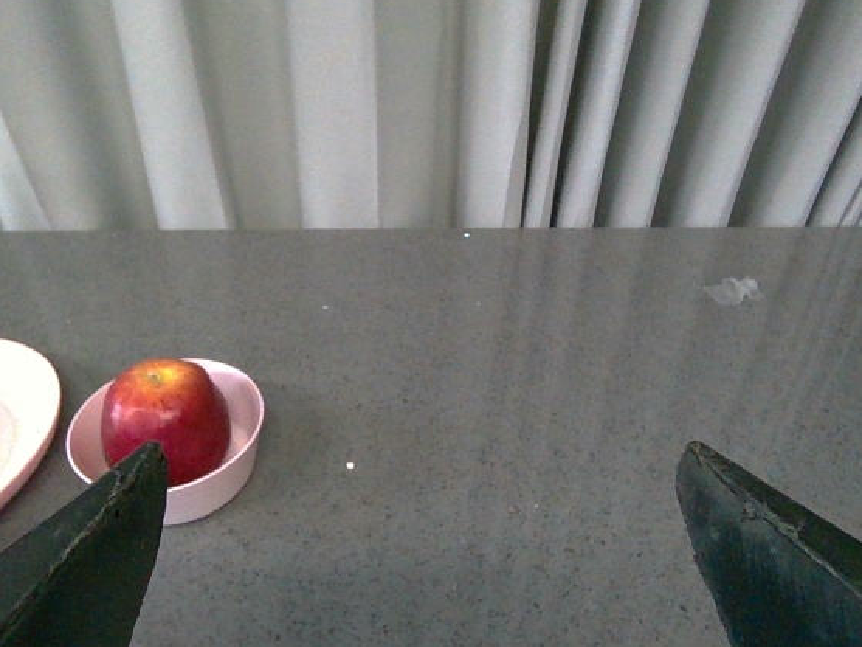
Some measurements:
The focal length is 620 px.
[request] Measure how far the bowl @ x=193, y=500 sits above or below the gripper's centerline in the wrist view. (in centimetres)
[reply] 20.4cm down
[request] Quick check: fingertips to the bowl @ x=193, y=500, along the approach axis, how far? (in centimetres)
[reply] about 18.5cm
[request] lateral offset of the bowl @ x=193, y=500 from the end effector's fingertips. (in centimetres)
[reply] 11.3cm to the left
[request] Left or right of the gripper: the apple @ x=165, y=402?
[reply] left
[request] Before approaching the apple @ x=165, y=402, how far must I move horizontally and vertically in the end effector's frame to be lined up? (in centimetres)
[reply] 12.8cm to the left, 15.1cm down
